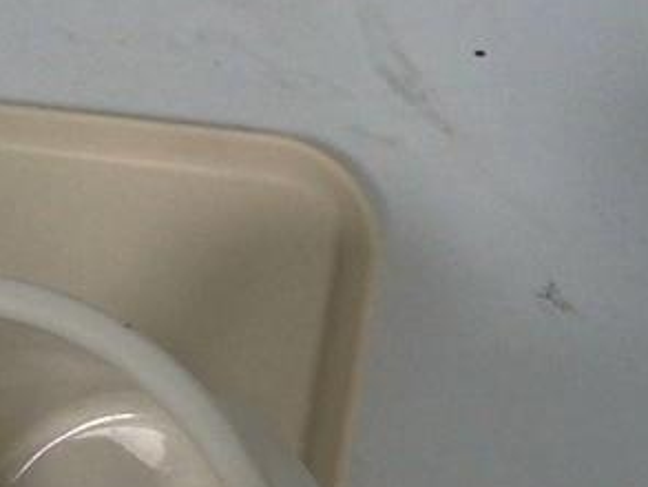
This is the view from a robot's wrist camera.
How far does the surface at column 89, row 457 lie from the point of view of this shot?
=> About 16.1 cm.
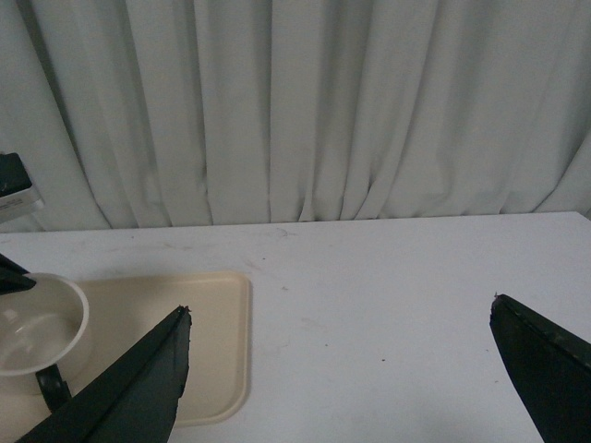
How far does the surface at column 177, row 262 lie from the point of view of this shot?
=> About 55.2 cm.
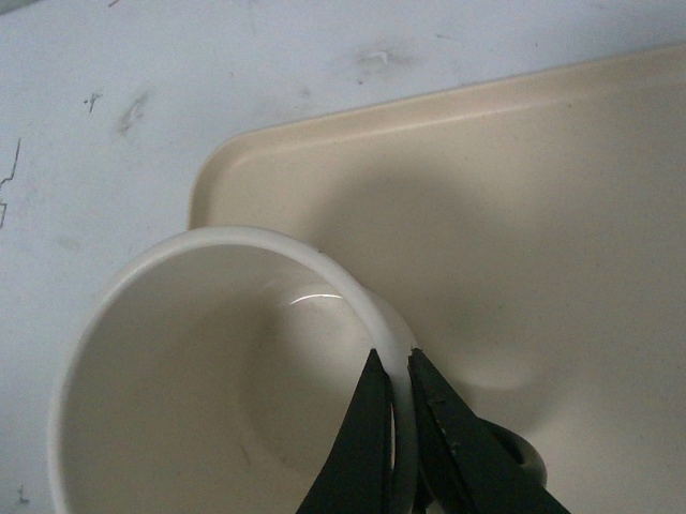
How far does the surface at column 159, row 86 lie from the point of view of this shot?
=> About 26.8 cm.
